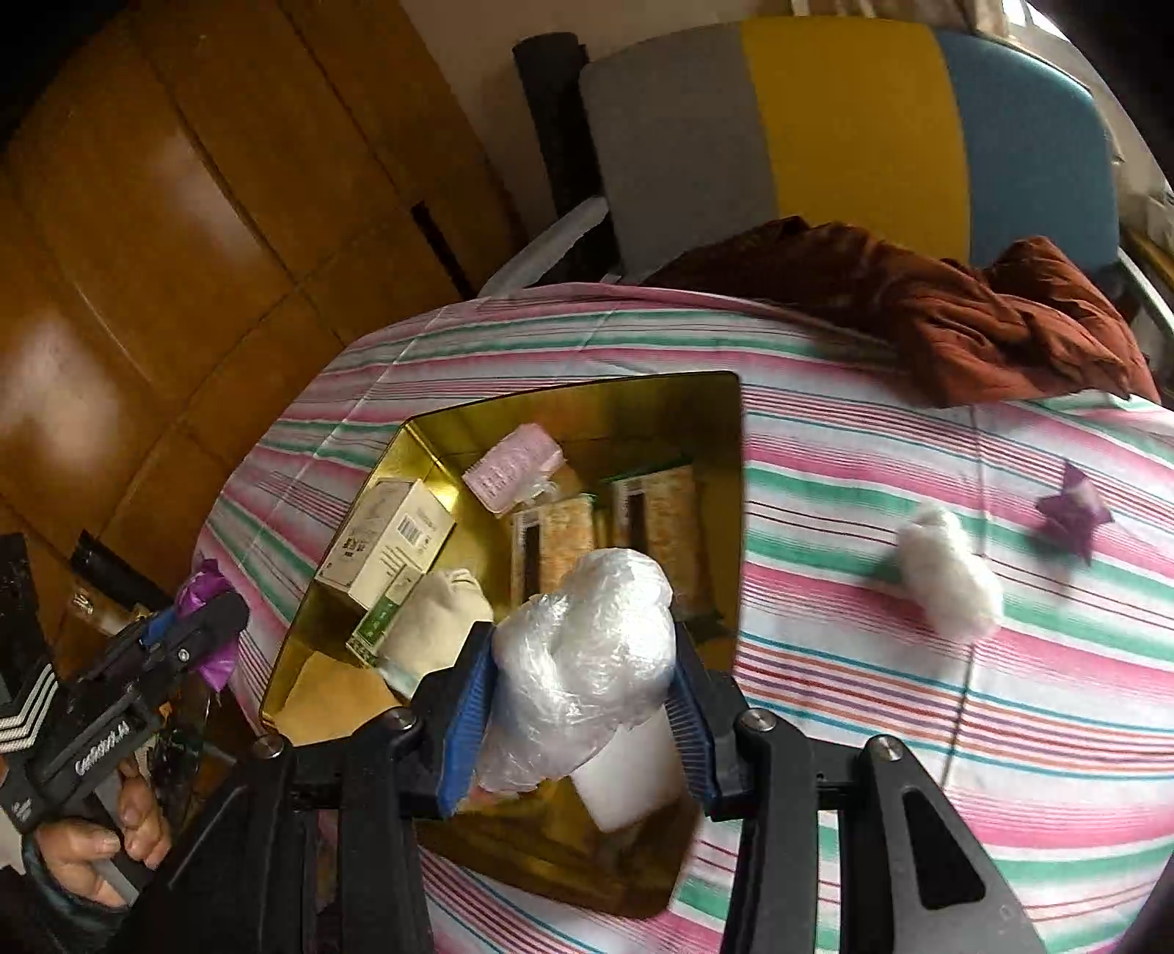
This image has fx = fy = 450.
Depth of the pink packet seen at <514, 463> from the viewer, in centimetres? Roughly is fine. It's about 31 centimetres away.
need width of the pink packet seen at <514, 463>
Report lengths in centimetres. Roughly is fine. 7 centimetres wide.
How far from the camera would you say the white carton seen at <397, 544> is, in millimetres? 290 millimetres or so.
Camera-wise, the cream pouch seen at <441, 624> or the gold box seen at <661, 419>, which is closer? Pretty sure it's the cream pouch.
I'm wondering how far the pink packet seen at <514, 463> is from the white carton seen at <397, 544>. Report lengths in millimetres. roughly 98 millimetres
